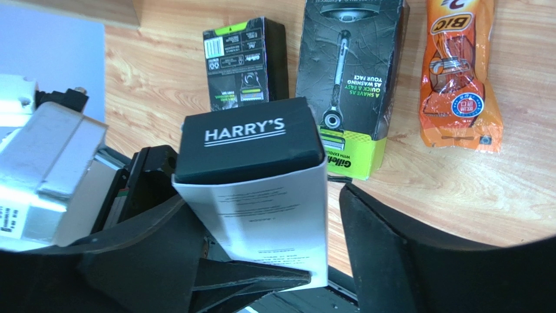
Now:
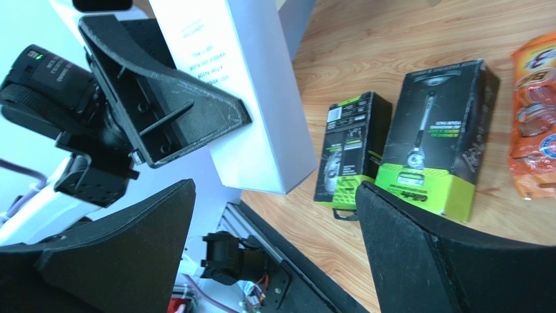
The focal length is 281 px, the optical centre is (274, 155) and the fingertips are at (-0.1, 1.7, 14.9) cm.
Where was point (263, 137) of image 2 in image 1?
out of view
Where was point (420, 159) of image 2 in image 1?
[339, 120]
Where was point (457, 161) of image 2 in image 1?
[379, 125]
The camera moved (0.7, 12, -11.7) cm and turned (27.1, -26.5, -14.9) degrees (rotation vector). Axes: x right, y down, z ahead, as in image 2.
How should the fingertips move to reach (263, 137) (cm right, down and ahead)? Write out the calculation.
Match in image 1: out of view, so can't triangulate
Estimated depth ≈ 14.0 cm
Right of the camera = (x - centre x) × depth / focal length = (263 - 274) × 14.0 / 281 = -0.5 cm
Down from the camera = (y - centre y) × depth / focal length = (137 - 155) × 14.0 / 281 = -0.9 cm
From the fingertips = (right, down, depth) - fingertips = (-0.5, -0.9, 14.0) - (-0.1, 1.7, 14.9) = (-0.4, -2.6, -0.9) cm
Between the fingers? no
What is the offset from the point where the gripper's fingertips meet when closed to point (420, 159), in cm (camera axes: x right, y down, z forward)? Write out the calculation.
Match in image 1: (339, 120)
Lens distortion: small
With the camera's turn undone = (339, 120) rotated by (-27.1, 26.5, 14.9) degrees = (510, 316)
Disparity in y = 316 - 159 = 157 px
Pixels from centre = 316 - 155 = 161 px
Depth = (focal length × move down - pixels from centre × move ahead) / disparity = (281 × 12 - 161 × (-11.7)) / 157 = (3372 - (-1883.7)) / 157 = 5255.7 / 157 = 33.5 cm
Right of the camera = (x - centre x) × depth / focal length = (420 - 274) × 33.5 / 281 = 17.4 cm
Down from the camera = (y - centre y) × depth / focal length = (159 - 155) × 33.5 / 281 = 0.5 cm
From the fingertips = (right, down, depth) - fingertips = (17.4, 0.5, 33.5) - (-0.1, 1.7, 14.9) = (17.5, -1.2, 18.6) cm
Between the fingers? no
